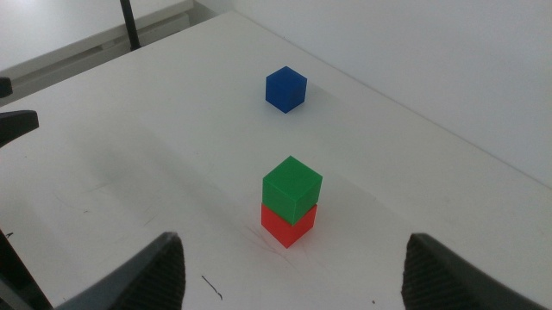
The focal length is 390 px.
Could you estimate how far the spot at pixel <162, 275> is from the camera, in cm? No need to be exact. approximately 10 cm
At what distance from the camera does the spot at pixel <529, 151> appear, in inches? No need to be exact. approximately 23 in
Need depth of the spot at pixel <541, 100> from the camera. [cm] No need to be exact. approximately 54 cm
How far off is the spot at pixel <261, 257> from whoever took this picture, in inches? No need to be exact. approximately 19 in
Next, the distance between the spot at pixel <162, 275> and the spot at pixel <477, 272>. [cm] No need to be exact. approximately 8 cm
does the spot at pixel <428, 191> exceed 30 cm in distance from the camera yes
